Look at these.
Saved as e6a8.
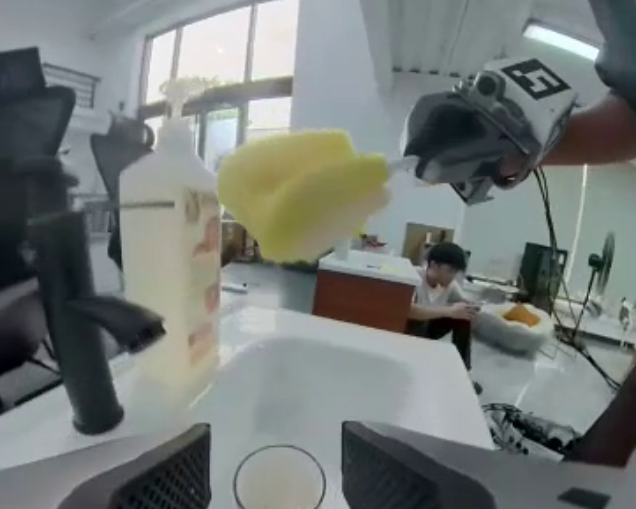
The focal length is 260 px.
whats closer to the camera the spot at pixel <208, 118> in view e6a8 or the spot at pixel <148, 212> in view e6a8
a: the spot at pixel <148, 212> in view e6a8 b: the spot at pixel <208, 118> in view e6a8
a: the spot at pixel <148, 212> in view e6a8
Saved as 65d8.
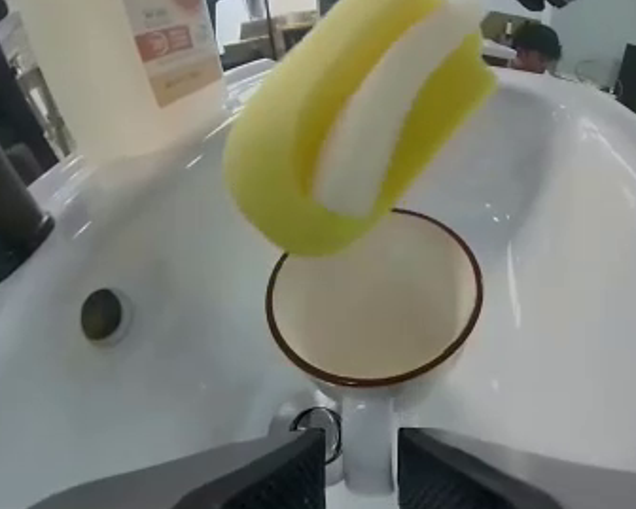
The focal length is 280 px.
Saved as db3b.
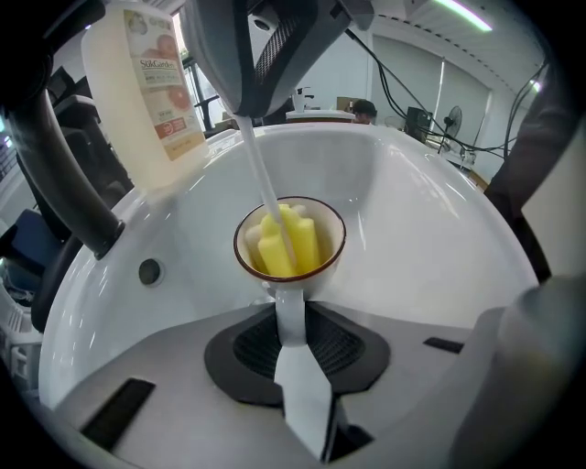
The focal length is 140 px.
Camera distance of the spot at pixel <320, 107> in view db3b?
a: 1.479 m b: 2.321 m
b: 2.321 m
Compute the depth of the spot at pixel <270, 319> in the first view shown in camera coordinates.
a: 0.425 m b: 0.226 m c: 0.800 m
a: 0.425 m
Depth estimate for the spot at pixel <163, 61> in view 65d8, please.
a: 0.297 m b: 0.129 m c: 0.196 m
b: 0.129 m
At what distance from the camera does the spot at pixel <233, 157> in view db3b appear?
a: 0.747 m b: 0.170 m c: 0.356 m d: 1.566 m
b: 0.170 m
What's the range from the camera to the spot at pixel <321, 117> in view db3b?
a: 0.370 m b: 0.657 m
b: 0.657 m
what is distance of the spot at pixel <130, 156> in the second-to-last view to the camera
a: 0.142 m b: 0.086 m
a: 0.142 m
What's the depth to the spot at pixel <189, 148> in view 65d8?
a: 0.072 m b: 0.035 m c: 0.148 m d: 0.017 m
c: 0.148 m
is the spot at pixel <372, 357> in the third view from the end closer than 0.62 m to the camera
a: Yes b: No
a: Yes
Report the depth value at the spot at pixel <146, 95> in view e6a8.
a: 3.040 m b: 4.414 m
b: 4.414 m
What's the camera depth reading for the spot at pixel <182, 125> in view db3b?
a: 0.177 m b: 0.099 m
b: 0.099 m
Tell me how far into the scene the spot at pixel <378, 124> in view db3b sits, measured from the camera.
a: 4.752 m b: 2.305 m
b: 2.305 m
